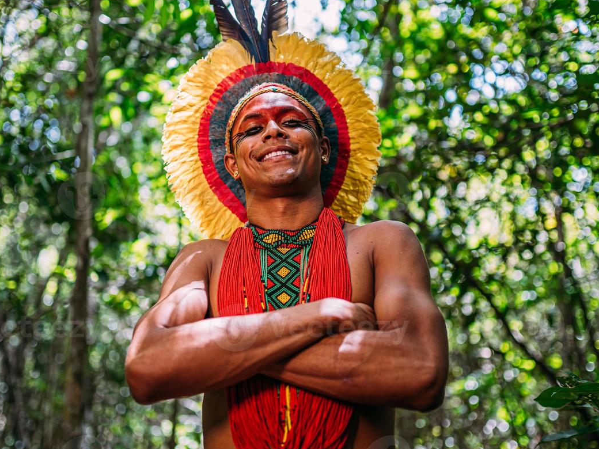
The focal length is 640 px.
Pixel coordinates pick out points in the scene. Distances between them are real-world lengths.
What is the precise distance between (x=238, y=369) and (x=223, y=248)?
731mm

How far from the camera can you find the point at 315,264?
7.85 feet

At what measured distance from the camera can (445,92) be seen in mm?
5364

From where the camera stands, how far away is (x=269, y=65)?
115 inches

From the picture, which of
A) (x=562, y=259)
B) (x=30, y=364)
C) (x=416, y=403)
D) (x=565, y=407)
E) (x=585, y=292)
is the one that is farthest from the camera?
(x=30, y=364)

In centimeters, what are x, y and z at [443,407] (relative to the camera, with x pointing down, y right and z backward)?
(224, 176, -792)

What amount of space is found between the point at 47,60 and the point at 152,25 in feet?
5.27

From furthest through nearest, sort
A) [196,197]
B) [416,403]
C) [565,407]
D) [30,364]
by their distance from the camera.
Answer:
[30,364] → [196,197] → [565,407] → [416,403]

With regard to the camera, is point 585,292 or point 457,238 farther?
point 585,292

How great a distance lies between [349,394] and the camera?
1993mm

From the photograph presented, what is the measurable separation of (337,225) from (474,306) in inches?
114

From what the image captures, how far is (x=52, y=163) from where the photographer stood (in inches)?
200

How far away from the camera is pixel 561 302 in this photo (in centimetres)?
595

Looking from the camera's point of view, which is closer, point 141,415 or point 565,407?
point 565,407

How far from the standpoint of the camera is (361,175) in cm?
301

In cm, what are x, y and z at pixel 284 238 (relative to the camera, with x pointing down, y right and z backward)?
(6, -6, -254)

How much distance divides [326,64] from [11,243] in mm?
6603

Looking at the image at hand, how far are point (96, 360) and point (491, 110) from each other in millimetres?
7055

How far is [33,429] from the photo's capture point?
7340 millimetres

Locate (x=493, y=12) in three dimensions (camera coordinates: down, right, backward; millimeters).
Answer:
(-1828, 1675, -5546)

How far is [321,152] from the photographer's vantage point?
9.07ft

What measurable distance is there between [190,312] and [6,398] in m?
5.18
